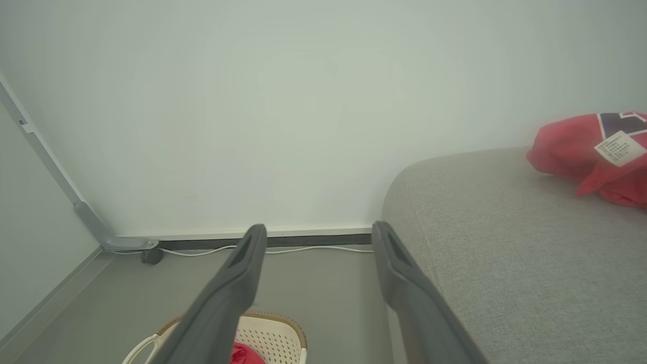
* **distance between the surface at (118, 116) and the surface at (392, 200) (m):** 0.728
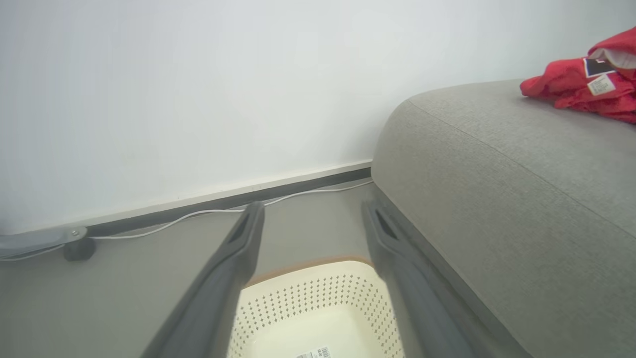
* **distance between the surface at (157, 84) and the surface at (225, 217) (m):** 0.377
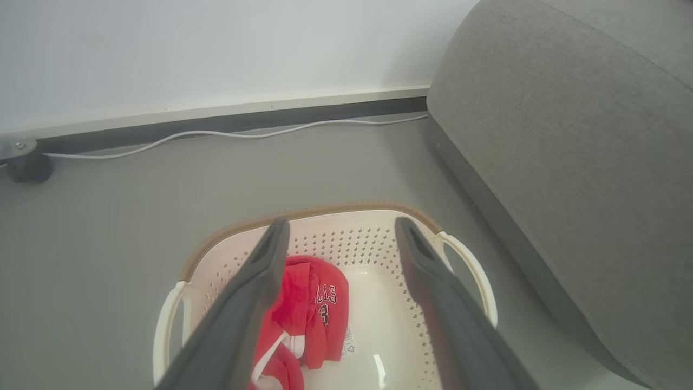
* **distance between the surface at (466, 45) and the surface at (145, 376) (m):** 0.669
